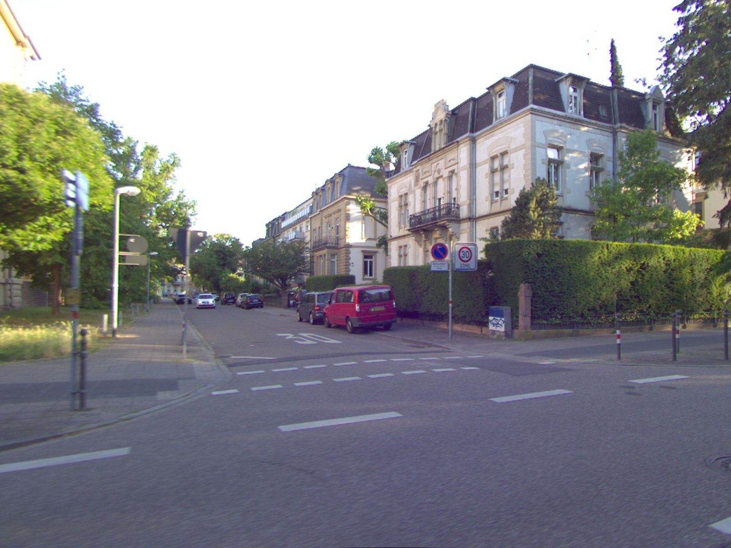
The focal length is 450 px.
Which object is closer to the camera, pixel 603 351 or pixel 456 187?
pixel 603 351

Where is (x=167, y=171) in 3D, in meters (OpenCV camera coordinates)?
(-27.74, -13.97, 65.49)

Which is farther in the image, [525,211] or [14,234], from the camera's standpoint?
[525,211]

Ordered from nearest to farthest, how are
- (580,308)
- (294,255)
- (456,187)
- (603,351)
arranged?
(603,351)
(580,308)
(456,187)
(294,255)

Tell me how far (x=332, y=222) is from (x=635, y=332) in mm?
37139

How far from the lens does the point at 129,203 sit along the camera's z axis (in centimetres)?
2541

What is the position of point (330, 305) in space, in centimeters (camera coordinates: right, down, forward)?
(-155, 139, 2056)

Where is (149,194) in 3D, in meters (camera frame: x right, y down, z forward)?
(-27.78, -9.86, 60.07)

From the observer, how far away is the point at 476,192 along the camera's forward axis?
26.1m

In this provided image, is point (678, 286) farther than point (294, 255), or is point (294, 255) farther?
point (294, 255)

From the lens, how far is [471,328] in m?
16.8

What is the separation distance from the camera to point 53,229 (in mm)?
11281

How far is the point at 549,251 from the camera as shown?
14.8 metres

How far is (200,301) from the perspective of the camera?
4632 cm

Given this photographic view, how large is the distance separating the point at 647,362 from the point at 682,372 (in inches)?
50.1

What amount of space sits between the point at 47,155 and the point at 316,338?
9087mm

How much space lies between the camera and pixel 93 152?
1173 centimetres

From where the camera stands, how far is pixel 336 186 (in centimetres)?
4831

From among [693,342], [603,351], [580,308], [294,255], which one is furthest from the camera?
[294,255]

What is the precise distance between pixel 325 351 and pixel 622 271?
1169cm

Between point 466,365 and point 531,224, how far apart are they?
383 inches

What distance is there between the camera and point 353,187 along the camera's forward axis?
46583mm

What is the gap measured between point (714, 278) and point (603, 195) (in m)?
5.93
